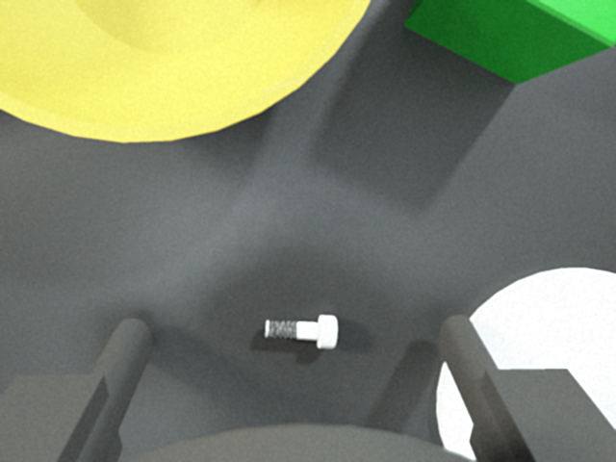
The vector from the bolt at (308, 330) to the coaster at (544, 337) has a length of 3.0 inches.
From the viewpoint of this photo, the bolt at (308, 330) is 5.1 inches away.
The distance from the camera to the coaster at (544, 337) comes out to 5.4 inches.
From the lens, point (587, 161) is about 5.4 inches away.
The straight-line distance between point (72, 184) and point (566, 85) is 5.9 inches.
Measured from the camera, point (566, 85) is 5.2 inches away.
